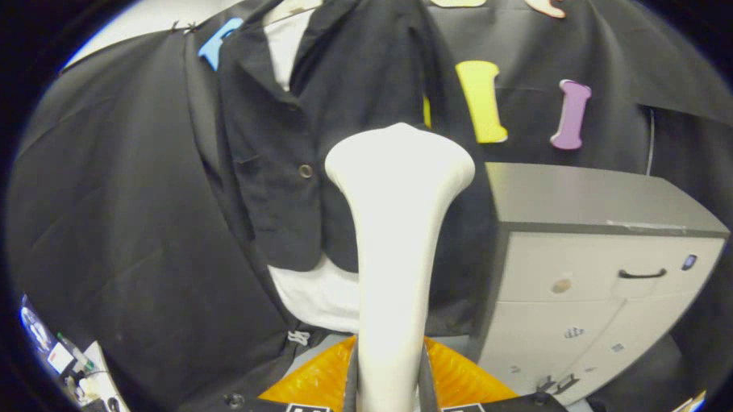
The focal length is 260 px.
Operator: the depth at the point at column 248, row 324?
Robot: 42.6 in
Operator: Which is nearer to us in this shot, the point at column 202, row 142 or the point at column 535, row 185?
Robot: the point at column 535, row 185
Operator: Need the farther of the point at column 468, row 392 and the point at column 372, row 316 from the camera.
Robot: the point at column 372, row 316
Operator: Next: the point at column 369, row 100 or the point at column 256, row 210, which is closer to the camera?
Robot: the point at column 369, row 100
